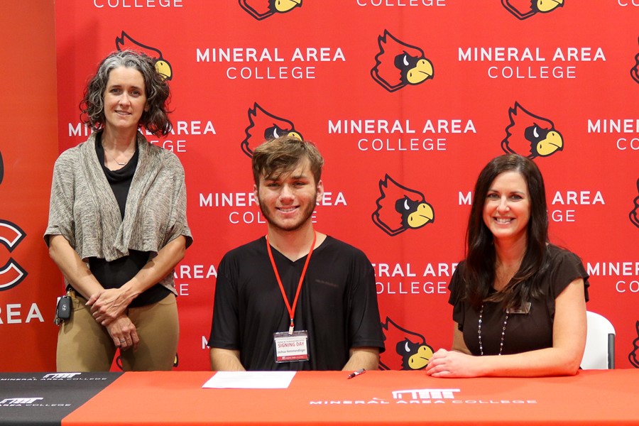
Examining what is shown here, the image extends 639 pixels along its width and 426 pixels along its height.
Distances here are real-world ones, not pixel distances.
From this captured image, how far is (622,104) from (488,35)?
751mm

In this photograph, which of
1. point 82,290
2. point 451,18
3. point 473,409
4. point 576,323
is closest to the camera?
point 473,409

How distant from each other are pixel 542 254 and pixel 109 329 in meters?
1.61

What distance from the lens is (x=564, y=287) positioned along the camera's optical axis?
201 centimetres

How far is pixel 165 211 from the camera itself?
8.67 feet

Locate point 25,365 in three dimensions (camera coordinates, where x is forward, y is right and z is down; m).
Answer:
(3.17, -1.41, 0.73)

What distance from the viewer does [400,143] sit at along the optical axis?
3.29m

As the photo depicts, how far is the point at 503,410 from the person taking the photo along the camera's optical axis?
1432mm

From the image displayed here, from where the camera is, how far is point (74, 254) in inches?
101

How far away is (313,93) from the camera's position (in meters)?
3.31

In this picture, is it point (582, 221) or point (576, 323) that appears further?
point (582, 221)

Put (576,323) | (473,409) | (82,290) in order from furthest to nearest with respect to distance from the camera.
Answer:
(82,290) > (576,323) > (473,409)

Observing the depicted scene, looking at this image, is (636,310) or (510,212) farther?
(636,310)

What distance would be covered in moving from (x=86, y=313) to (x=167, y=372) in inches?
33.9

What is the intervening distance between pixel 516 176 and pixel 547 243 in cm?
24

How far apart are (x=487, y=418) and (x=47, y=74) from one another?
2703 millimetres

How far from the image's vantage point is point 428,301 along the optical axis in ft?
10.9

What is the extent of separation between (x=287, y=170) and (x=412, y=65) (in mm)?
1330

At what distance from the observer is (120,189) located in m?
2.59

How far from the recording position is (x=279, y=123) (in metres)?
3.32

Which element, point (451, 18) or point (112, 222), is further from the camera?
point (451, 18)

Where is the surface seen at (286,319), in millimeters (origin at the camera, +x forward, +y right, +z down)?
(2213, -111, 359)

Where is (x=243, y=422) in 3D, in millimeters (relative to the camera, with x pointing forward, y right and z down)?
(1389, -160, 441)
